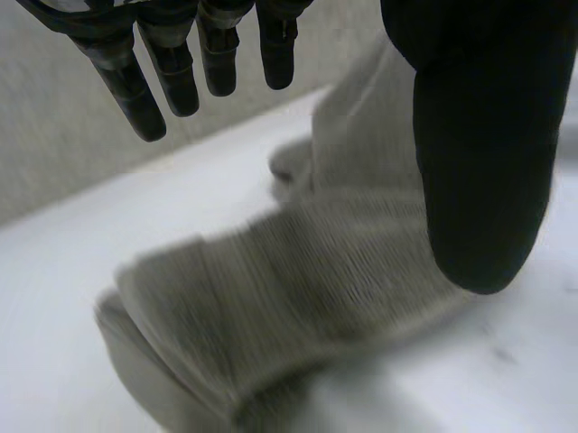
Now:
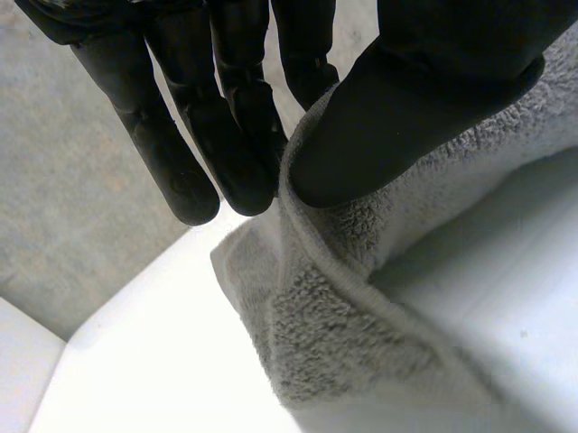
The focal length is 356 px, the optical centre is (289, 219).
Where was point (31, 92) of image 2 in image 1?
out of view
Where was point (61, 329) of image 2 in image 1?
out of view
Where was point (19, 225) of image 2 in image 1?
out of view
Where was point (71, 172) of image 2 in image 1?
out of view
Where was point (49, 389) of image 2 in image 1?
out of view
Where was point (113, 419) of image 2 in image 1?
out of view
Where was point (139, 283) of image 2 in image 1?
out of view
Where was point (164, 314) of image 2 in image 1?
out of view
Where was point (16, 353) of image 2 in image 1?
out of view
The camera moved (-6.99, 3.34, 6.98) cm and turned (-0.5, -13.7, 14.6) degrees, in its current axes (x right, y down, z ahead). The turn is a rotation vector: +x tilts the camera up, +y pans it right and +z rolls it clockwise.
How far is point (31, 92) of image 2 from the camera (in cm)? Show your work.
Match in image 1: out of view, so can't triangulate
Depth by eye ≈ 53.4 cm
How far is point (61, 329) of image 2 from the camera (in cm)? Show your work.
Match in image 1: out of view, so can't triangulate
Depth by eye ≈ 61.6 cm
